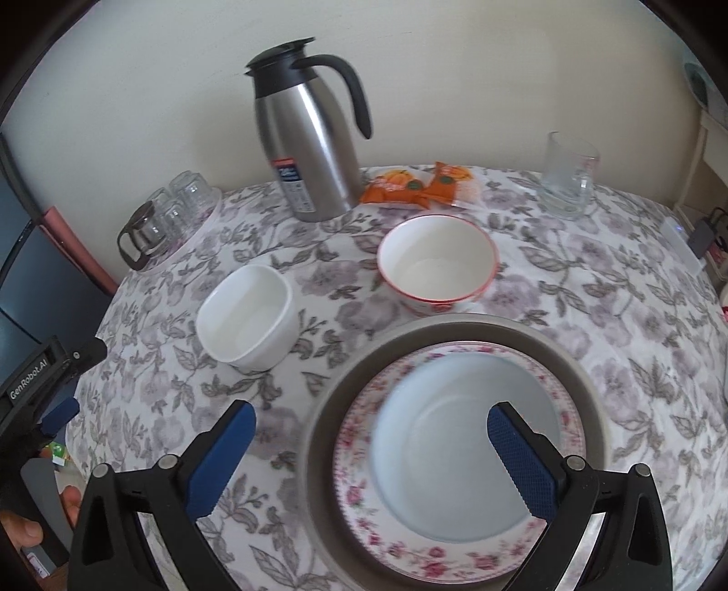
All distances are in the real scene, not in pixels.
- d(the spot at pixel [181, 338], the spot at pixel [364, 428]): 12in.
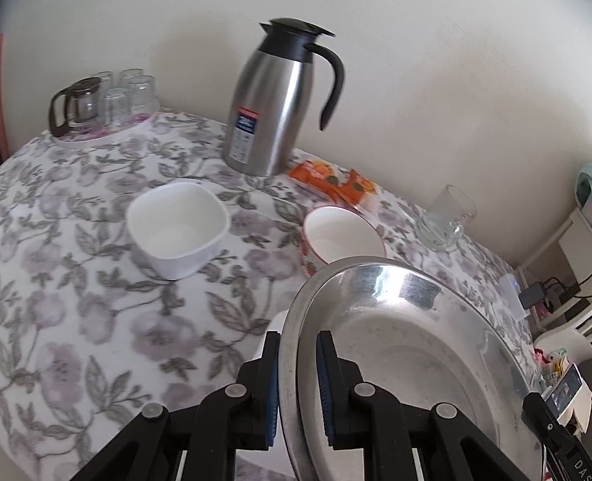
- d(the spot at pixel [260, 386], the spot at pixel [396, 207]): 21in.
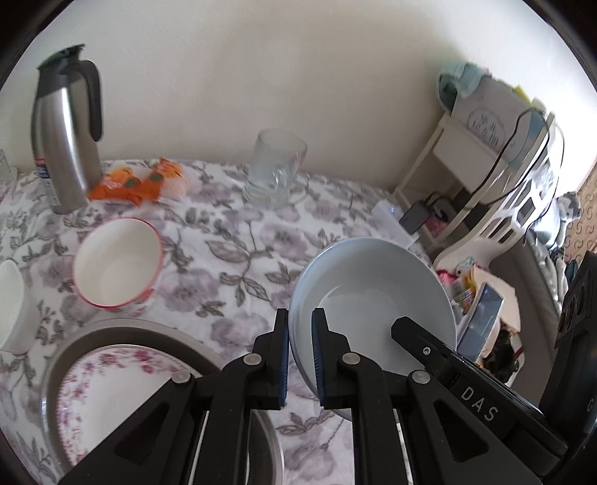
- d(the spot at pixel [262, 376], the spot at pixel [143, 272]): 9in.
